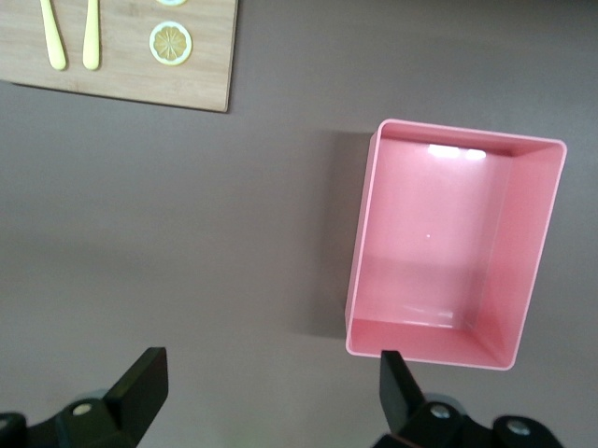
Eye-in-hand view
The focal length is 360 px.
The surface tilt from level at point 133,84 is 2°.
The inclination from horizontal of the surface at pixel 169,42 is 1°.
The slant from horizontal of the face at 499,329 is 87°.
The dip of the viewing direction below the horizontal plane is 80°.
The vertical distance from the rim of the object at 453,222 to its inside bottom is 9 centimetres.
